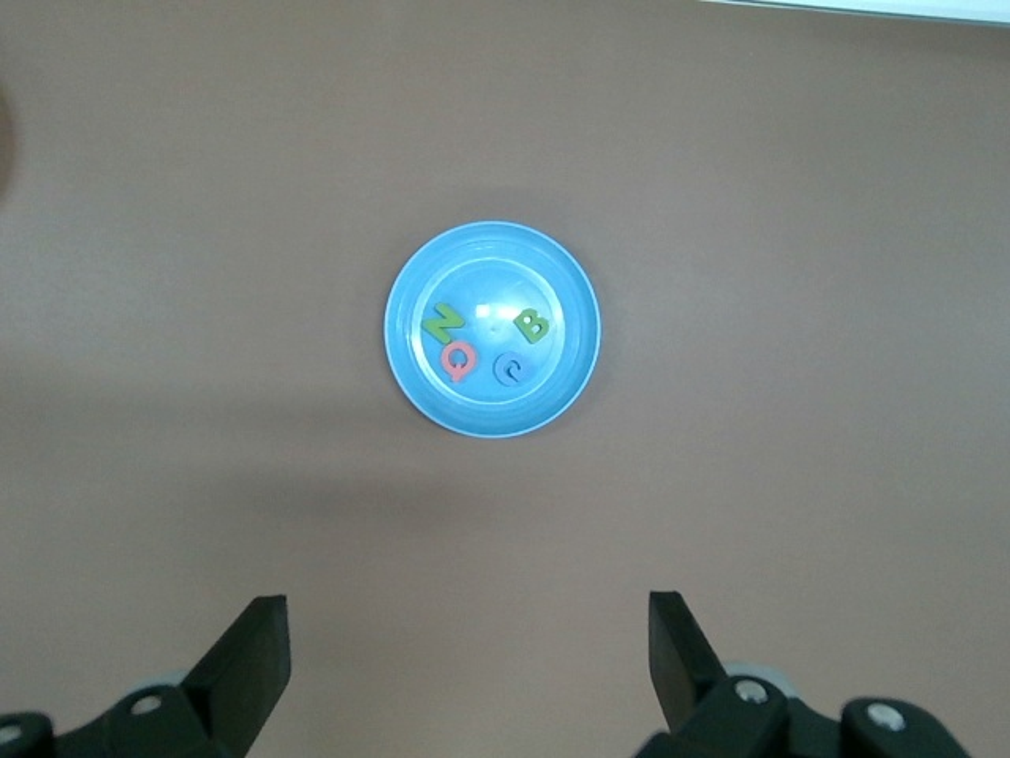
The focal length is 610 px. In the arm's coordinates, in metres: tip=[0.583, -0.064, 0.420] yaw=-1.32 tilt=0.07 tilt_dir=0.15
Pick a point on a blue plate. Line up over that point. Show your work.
Blue plate: pixel (491, 414)
Going straight down, the gripper lands at: (490, 427)
Offset right in the image ≈ 0.001 m
Offset up in the image ≈ 0.011 m
Image right, in the arm's axes = (cos(yaw), sin(yaw)) = (cos(-1.32), sin(-1.32)) = (0.248, -0.969)
Image up, in the arm's axes = (-sin(yaw), cos(yaw)) = (0.969, 0.248)
Move = offset right · image right + offset up · image up = 0.001 · (0.248, -0.969) + 0.011 · (0.969, 0.248) = (0.011, 0.002) m
New position = tip + move = (0.583, -0.064) + (0.011, 0.002) = (0.594, -0.062) m
Distance to move = √(0.011² + 0.002²) = 0.011 m
Lined up to begin with (within 0.02 m)? 0.011 < 0.02, so yes
